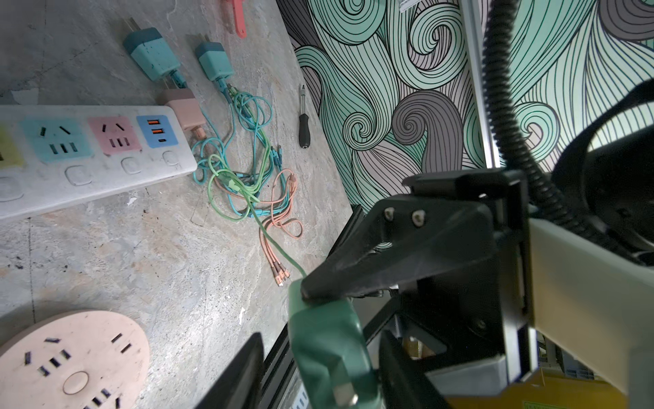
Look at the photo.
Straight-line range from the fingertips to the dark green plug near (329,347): 0.015 meters.
